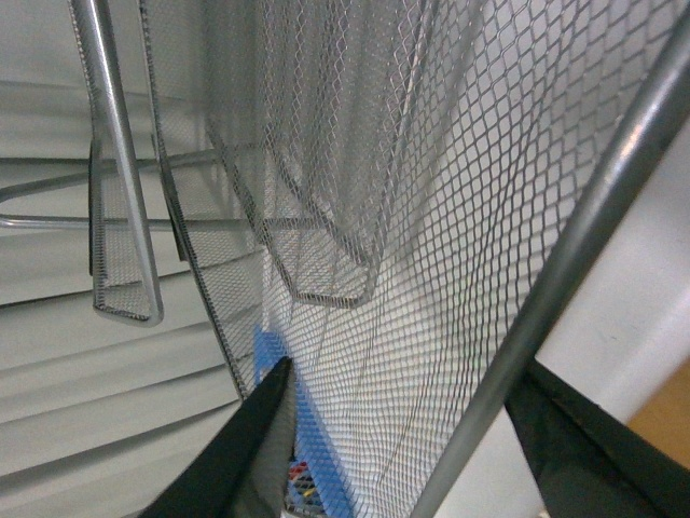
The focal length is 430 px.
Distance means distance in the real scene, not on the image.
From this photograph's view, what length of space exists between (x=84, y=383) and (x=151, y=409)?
0.139 meters

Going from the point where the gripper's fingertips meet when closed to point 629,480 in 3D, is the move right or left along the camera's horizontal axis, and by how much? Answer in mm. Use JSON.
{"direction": "right", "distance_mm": 33}

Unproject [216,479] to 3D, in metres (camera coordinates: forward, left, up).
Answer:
(0.064, 0.019, -0.032)

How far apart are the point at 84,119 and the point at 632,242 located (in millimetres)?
485

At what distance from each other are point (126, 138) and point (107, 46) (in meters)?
0.034

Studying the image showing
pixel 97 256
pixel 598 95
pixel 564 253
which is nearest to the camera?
pixel 564 253

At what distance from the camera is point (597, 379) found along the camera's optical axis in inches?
6.53

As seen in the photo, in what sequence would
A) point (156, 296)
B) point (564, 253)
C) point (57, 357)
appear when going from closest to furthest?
1. point (564, 253)
2. point (156, 296)
3. point (57, 357)

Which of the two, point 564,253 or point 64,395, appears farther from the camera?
point 64,395

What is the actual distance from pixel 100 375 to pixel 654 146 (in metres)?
0.719

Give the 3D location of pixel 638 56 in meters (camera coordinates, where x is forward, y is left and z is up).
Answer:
(0.095, -0.066, 0.047)

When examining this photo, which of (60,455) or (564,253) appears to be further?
(60,455)

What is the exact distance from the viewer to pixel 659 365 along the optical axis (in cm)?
14.9

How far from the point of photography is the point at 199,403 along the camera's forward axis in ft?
2.562

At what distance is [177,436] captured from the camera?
2.647ft

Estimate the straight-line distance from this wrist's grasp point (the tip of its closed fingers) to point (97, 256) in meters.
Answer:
0.255

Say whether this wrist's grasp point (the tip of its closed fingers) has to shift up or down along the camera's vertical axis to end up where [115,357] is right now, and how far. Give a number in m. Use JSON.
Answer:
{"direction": "down", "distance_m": 0.114}

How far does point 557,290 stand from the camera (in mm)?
77

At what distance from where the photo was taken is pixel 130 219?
0.191m

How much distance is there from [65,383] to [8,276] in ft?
0.662

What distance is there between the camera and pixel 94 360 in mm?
609

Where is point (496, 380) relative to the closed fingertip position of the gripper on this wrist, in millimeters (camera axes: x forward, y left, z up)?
(-14, -23, -1)

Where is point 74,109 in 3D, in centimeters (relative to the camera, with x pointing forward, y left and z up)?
(42.7, 27.2, 15.5)

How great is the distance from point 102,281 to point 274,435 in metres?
0.237

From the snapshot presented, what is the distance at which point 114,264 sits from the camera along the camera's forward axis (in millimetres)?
278

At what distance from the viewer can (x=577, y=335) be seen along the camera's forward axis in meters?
0.171

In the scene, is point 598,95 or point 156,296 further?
point 156,296
